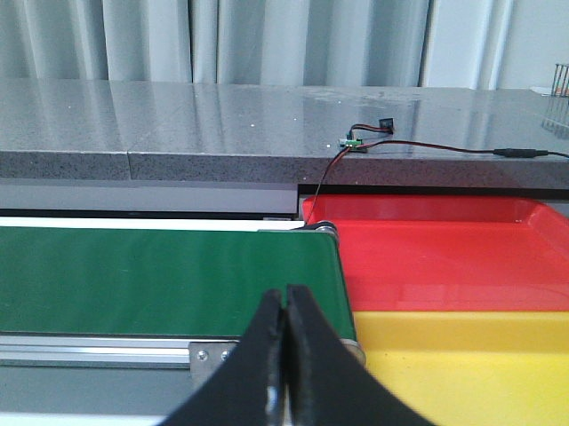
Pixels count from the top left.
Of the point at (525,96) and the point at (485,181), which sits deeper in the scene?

The point at (525,96)

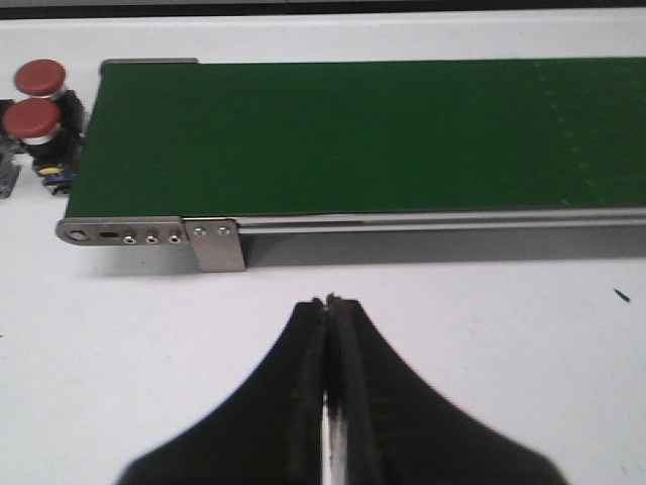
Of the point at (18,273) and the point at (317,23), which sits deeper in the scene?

The point at (317,23)

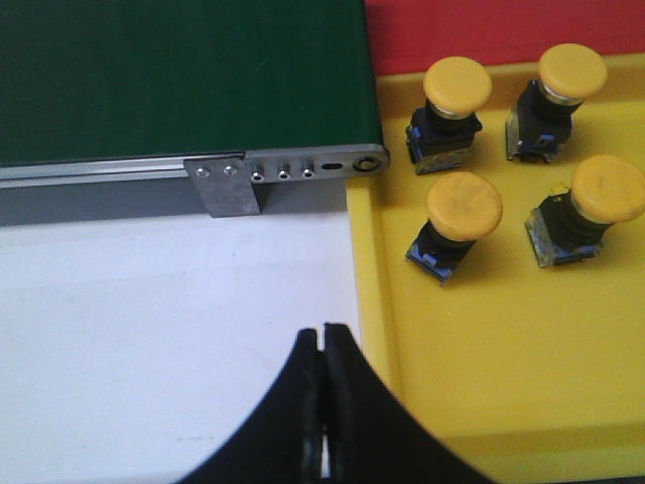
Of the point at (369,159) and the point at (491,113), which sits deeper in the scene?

The point at (491,113)

